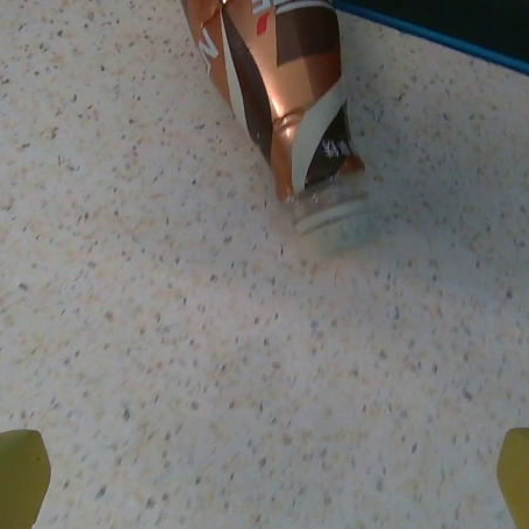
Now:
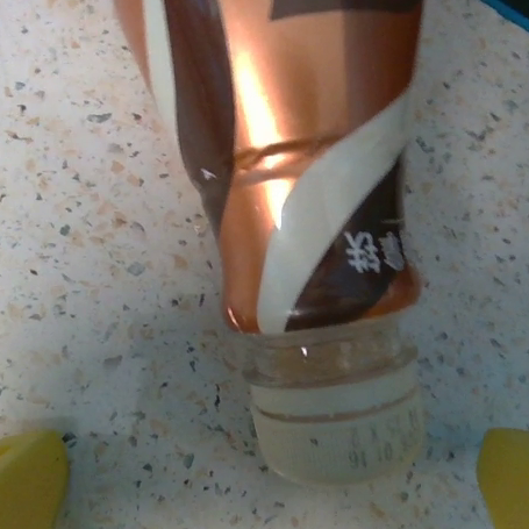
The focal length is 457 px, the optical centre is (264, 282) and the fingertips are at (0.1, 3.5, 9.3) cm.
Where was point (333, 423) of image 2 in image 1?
[332, 224]
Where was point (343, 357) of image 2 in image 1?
[331, 197]
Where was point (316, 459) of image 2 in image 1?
[328, 241]
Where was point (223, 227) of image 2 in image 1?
[272, 155]
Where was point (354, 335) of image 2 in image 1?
[333, 186]
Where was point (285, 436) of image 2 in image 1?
[313, 237]
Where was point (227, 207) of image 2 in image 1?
[271, 145]
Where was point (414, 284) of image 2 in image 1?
[358, 162]
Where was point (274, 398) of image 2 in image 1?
[306, 222]
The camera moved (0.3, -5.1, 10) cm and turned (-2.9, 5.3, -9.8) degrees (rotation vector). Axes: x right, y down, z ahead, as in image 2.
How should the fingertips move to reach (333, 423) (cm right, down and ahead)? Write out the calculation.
In image 1: (332, 224)
Lens distortion: small
Corrected for the turn = (332, 224) rotated by (2.9, -5.3, 9.8) degrees = (301, 210)
Disparity in y = 210 - 423 = -213 px
Pixels from centre = 210 - 282 = -72 px
Depth = (focal length * move down - pixels from centre * move ahead) / disparity = (457 * (-5.1) - (-72) * 10) / (-213) = (-2330.7 - (-720)) / (-213) = -1610.7 / (-213) = 7.6 cm
Right of the camera = (x - centre x) * depth / focal length = (333 - 264) * 7.6 / 457 = 1.1 cm
Down from the camera = (y - centre y) * depth / focal length = (423 - 282) * 7.6 / 457 = 2.3 cm
From the fingertips = (right, down, depth) - fingertips = (1.1, 2.3, 7.6) - (0.1, 3.5, 9.3) = (1.0, -1.2, -1.7) cm
Is that point where the fingertips would close? maybe
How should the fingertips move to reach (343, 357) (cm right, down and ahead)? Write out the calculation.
In image 1: (331, 197)
Lens distortion: small
Corrected for the turn = (331, 197) rotated by (2.9, -5.3, 9.8) degrees = (304, 183)
Disparity in y = 183 - 357 = -174 px
Pixels from centre = 183 - 282 = -99 px
Depth = (focal length * move down - pixels from centre * move ahead) / disparity = (457 * (-5.1) - (-99) * 10) / (-174) = (-2330.7 - (-990)) / (-174) = -1340.7 / (-174) = 7.7 cm
Right of the camera = (x - centre x) * depth / focal length = (343 - 264) * 7.7 / 457 = 1.3 cm
Down from the camera = (y - centre y) * depth / focal length = (357 - 282) * 7.7 / 457 = 1.3 cm
From the fingertips = (right, down, depth) - fingertips = (1.3, 1.3, 7.7) - (0.1, 3.5, 9.3) = (1.2, -2.2, -1.6) cm
Is that point where the fingertips would close? no
